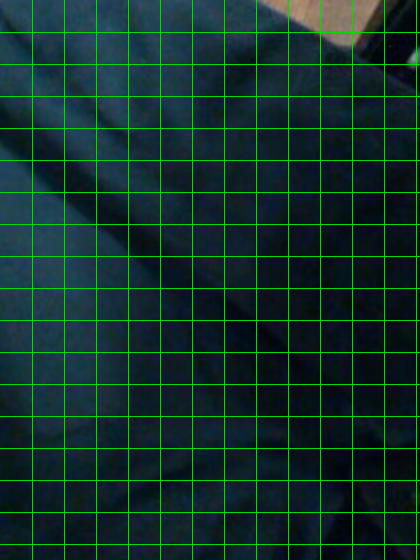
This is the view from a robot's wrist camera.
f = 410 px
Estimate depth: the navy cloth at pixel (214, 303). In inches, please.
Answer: 4.3 inches
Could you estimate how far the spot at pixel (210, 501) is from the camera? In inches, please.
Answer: 4.3 inches
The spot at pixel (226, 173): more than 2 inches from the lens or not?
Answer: yes
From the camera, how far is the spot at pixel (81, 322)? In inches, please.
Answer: 4.6 inches
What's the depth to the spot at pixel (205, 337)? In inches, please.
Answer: 4.3 inches
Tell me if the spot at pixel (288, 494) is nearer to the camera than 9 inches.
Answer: yes
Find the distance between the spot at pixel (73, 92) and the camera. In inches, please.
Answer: 4.6 inches
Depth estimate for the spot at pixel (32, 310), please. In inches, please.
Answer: 4.7 inches
